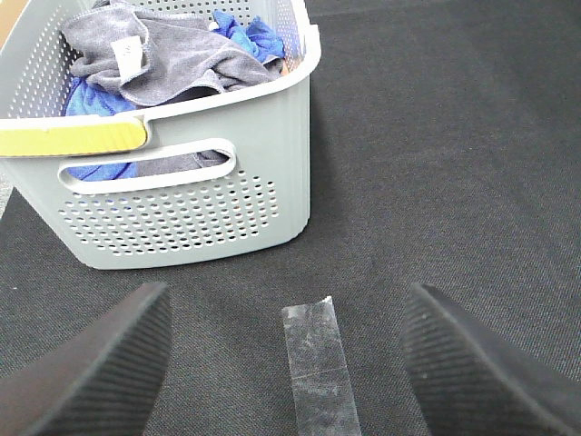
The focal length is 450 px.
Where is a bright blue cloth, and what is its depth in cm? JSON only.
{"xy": [251, 34], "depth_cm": 59.6}
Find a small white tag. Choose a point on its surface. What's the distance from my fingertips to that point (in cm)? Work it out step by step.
Where the fingertips would meet: pixel (288, 315), depth ≈ 12.1 cm
Small white tag: pixel (129, 54), depth ≈ 42.0 cm
Forward = object depth - fingertip depth = 42.0 - 12.1 = 29.9 cm
Right of the fingertips ≈ -14.8 cm
Down from the fingertips ≈ -16.6 cm
Distance = √(forward² + right² + down²) = √(29.9² + (-14.8)² + (-16.6)²) = 37.3 cm
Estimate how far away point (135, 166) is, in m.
0.45
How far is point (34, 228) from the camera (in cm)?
46.1
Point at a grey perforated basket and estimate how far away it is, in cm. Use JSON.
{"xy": [182, 213], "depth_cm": 35.2}
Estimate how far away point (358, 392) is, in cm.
33.9
